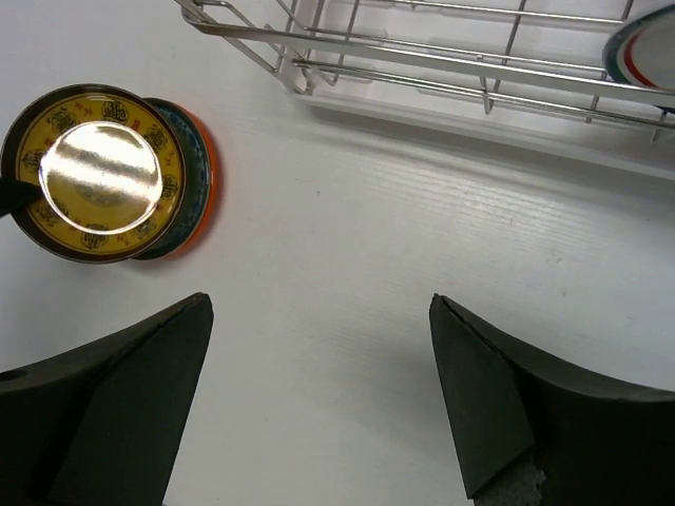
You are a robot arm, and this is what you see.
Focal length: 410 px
(1) What forward advance puts the fingertips level with the yellow patterned plate located at (71, 105) in centimetres? Answer in a sentence.
Solution: The forward offset of the yellow patterned plate located at (71, 105) from the gripper's fingertips along the gripper's pointing direction is 24.0 cm.
(2) What left-right shift would put the TCP in line with the dish rack located at (500, 71) in centimetres? Answer in a sentence.
Solution: The lateral offset of the dish rack located at (500, 71) from the gripper fingertips is 7.3 cm to the right.
(3) Tell me the distance from the viewpoint to the dish rack located at (500, 71). Use centimetres. Answer in a sentence.
Solution: Relative to the camera, the dish rack located at (500, 71) sits at a depth of 16.9 cm.
(4) Where does the yellow patterned plate located at (71, 105) sit, left or right, with respect to the gripper? Answer in a sentence.
Solution: To line up with the yellow patterned plate located at (71, 105), the gripper must shift left.
